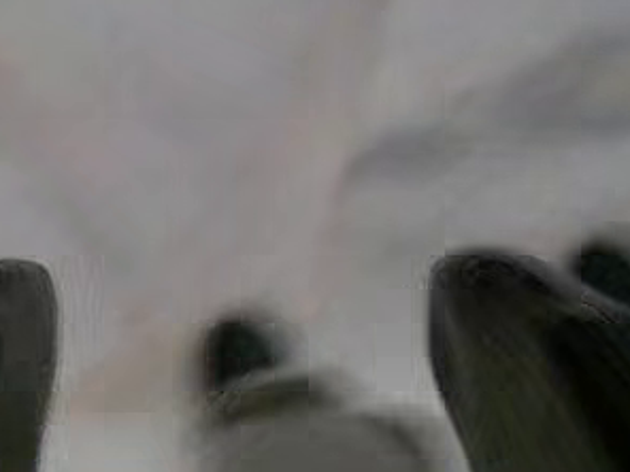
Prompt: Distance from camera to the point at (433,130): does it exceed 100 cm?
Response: No

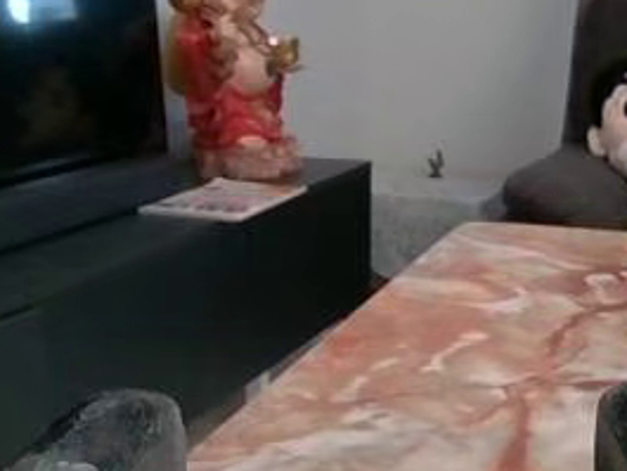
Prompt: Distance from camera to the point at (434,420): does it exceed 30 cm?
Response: Yes

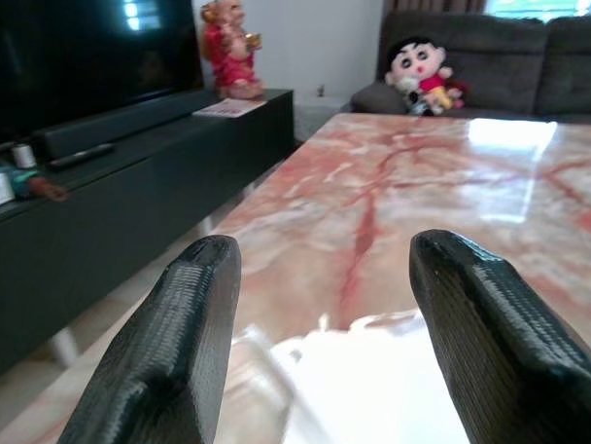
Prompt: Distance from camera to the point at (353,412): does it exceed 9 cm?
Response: Yes

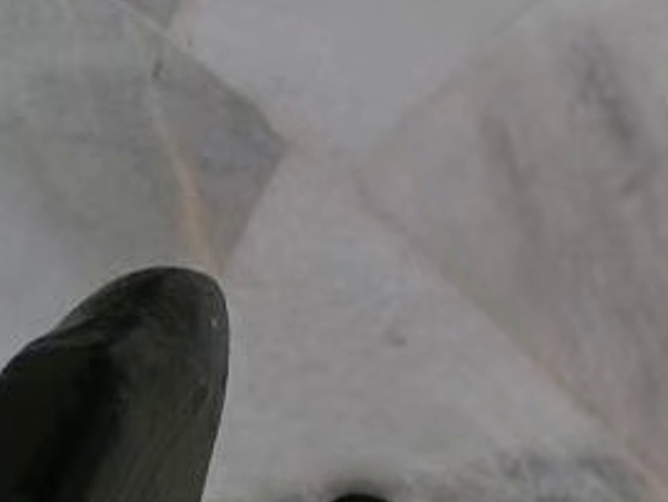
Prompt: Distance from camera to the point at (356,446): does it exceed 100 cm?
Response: No

